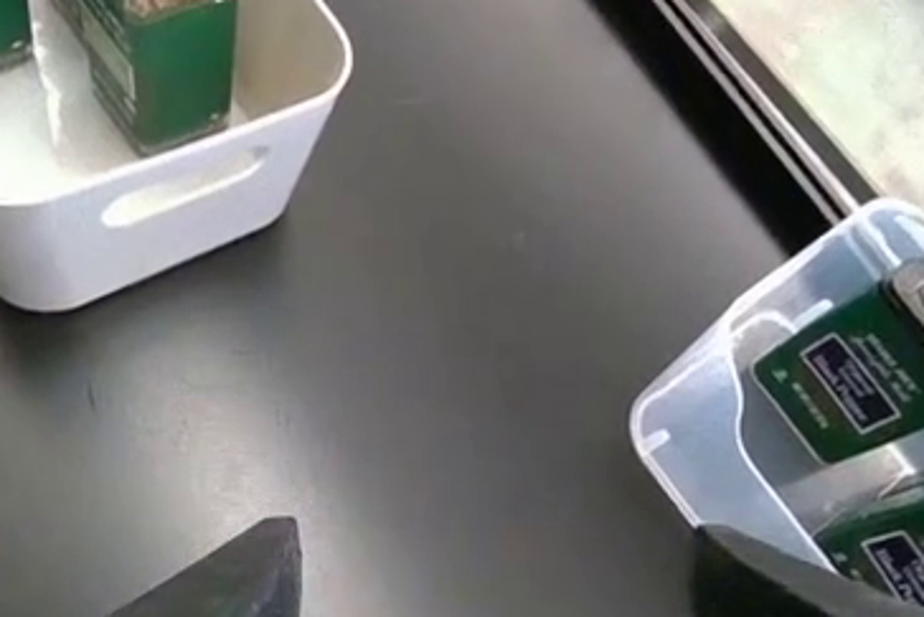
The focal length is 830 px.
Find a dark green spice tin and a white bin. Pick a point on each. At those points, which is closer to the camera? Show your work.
Dark green spice tin: pixel (897, 359), depth ≈ 31.9 cm
White bin: pixel (77, 217), depth ≈ 24.5 cm
Comparison: 24.5 < 31.9
Closer to the camera: white bin
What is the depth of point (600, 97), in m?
0.429
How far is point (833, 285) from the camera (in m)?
0.336
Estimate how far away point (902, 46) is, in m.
2.013
